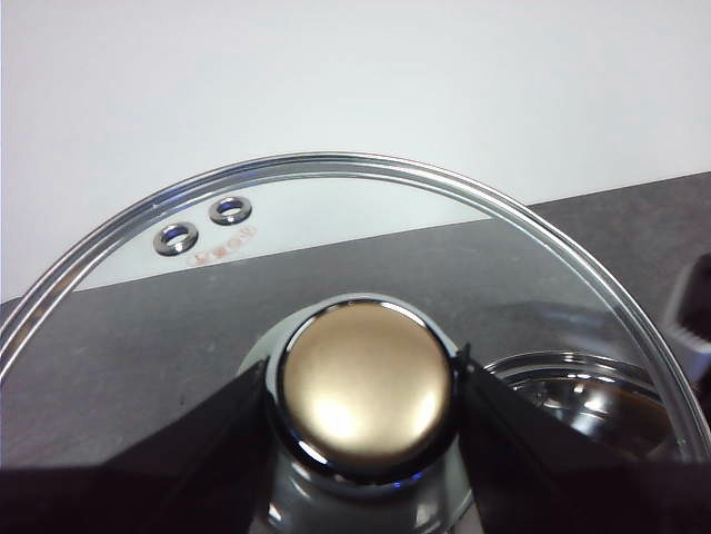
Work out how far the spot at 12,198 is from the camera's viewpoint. Roughly 71.9 cm.
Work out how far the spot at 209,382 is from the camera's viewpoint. Roughly 63.3 cm.
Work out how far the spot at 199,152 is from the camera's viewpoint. Roughly 72.9 cm.
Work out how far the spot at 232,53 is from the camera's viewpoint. Roughly 67.1 cm.
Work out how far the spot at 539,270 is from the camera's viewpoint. Roughly 73.8 cm.
